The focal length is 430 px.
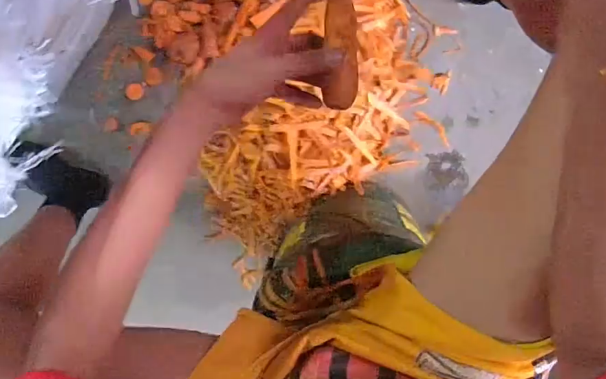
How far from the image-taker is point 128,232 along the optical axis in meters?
0.307

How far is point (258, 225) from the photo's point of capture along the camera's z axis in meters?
0.773

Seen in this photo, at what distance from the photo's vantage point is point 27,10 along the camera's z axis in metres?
0.307

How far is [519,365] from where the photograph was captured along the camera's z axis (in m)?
0.312

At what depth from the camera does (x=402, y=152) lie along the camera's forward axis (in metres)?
0.730

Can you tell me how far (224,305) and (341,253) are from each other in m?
0.444

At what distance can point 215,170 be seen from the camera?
0.738m

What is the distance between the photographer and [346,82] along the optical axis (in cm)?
36.4

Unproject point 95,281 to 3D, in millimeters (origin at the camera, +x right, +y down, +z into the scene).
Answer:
(-153, 69, 285)

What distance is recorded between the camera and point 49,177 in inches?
29.28

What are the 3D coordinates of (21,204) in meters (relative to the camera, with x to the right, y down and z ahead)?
(-0.600, 0.033, 0.770)

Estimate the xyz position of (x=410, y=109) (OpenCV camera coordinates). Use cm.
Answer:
(18.2, -13.5, 69.6)

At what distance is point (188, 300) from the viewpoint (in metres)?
0.843
